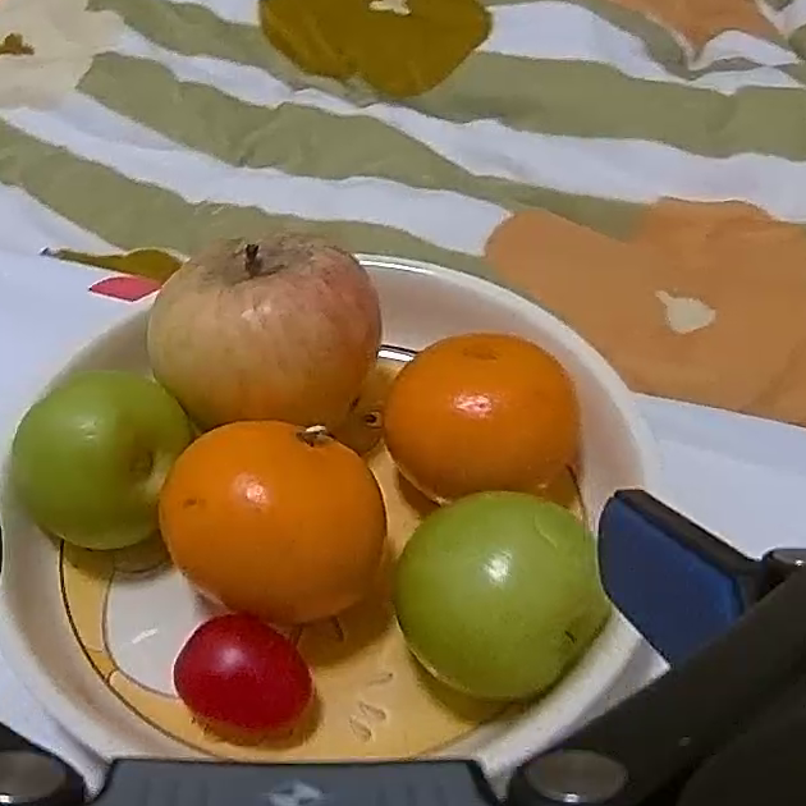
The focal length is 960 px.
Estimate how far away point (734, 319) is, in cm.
58.2
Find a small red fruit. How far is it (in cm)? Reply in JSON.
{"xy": [242, 672], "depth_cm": 22.5}
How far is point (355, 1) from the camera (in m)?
0.942
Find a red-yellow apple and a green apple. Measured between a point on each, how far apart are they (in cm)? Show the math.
Red-yellow apple: pixel (265, 333), depth: about 27.5 cm
Green apple: pixel (101, 461), depth: about 25.8 cm
Offset across the image: about 5.7 cm
Depth offset = 27.5 - 25.8 = 1.7 cm
Straight-line distance = sqrt(offset across the image^2 + depth offset^2) = sqrt(5.7^2 + 1.7^2) = 5.9 cm
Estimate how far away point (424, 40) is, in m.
0.858
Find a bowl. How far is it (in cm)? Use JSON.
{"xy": [47, 640], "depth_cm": 24.4}
